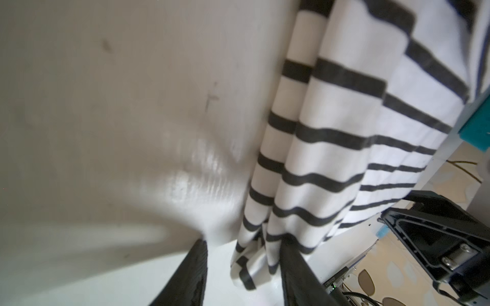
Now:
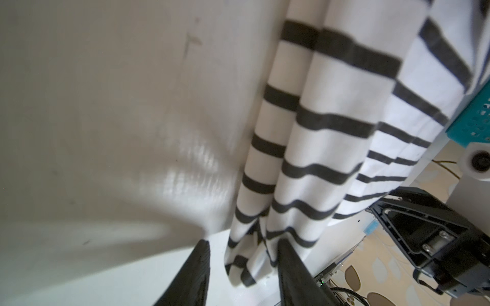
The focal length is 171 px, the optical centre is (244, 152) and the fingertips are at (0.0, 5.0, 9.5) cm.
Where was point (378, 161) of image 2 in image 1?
[381, 170]
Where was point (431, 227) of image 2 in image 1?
[451, 239]
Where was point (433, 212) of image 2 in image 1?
[452, 224]
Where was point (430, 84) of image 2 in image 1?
[429, 99]
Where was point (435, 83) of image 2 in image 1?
[434, 98]
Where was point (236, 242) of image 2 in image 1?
[243, 248]
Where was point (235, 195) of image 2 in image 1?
[243, 206]
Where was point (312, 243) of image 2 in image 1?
[311, 250]
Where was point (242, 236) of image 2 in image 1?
[248, 241]
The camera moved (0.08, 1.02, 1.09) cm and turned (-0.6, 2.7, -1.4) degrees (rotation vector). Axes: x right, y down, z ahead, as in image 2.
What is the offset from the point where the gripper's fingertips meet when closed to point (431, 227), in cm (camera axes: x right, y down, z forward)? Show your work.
In image 1: (451, 239)
Lens distortion: small, but non-square pixels can throw off triangulation
Depth by eye: about 20.2 cm
Right of the camera: about 22.2 cm
Down from the camera: about 8.4 cm
From the fingertips = (right, down, depth) - fingertips = (22.2, 8.4, 20.2) - (0.0, 5.0, 9.5) = (22.2, 3.4, 10.7) cm
If I closed now, would that point be between the fingertips? no
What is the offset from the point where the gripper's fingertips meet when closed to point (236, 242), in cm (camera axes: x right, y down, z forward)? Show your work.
In image 1: (243, 248)
Lens distortion: small
With the camera's turn undone = (243, 248) rotated by (0.6, -2.7, 1.4) degrees = (233, 246)
Disparity in y = 246 - 242 = 4 px, too small to triangulate
Depth by eye: about 9.3 cm
Right of the camera: about -0.4 cm
Down from the camera: about 4.6 cm
From the fingertips = (right, down, depth) - fingertips = (-0.4, 4.6, 9.3) - (0.0, 5.0, 9.5) = (-0.4, -0.4, -0.2) cm
If I closed now, would that point be between the fingertips? yes
